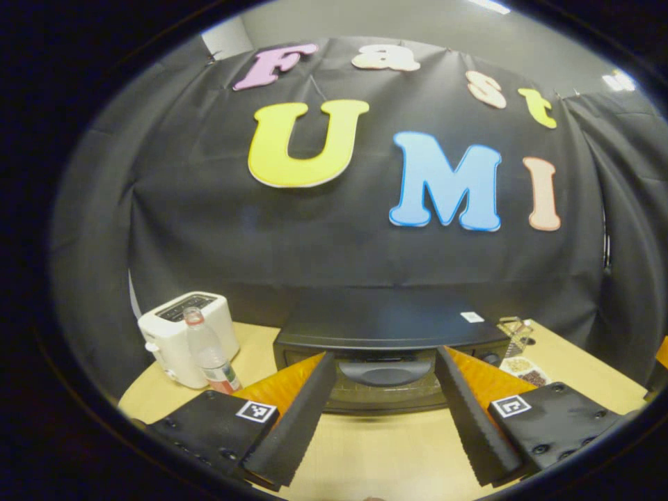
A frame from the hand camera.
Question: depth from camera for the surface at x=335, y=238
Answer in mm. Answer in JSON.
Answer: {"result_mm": 583}

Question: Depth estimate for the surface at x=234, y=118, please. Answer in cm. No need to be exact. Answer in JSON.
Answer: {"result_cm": 59}

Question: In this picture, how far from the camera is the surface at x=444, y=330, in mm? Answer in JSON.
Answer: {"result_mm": 256}

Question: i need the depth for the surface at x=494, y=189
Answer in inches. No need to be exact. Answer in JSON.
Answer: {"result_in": 21}

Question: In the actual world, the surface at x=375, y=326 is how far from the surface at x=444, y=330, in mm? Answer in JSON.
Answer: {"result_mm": 97}

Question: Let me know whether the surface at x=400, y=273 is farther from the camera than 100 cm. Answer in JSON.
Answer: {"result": false}

